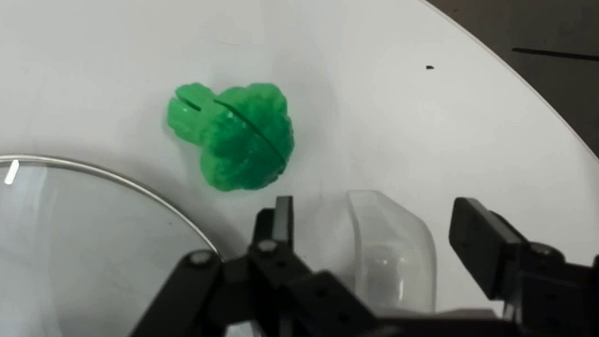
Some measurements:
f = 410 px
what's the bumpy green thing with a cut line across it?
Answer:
it looks like a toy broccoli.
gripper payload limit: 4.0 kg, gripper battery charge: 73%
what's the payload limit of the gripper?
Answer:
4.0 kg
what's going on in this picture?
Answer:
a black gripper is over a white surface with a green toy broccoli, a clear round piece with a metal rim and a see-through plastic-looking object.
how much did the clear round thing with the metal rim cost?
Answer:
i can't tell its price from the photo.
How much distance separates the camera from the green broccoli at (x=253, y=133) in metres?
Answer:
0.165 m
